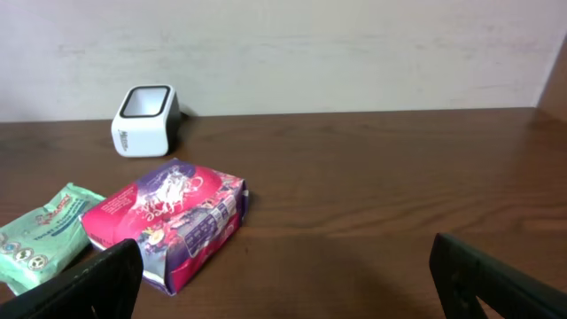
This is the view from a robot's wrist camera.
If the photo were rotated a quarter turn counterclockwise, would the teal packet seen at <44, 238> end up nearer the bottom or top? Answer: bottom
Which side of the teal packet seen at <44, 238> would you tap to send it toward the middle of the picture, left or right? Answer: left
